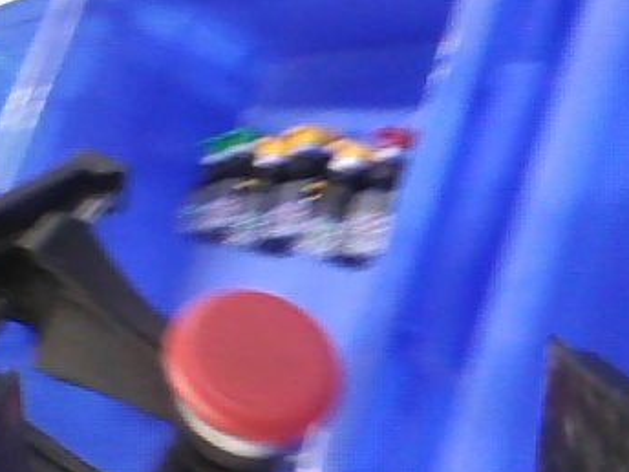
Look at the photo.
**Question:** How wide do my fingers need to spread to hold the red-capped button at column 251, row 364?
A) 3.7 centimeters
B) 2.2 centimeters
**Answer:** A) 3.7 centimeters

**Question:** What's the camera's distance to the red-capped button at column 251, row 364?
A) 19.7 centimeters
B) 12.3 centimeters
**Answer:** A) 19.7 centimeters

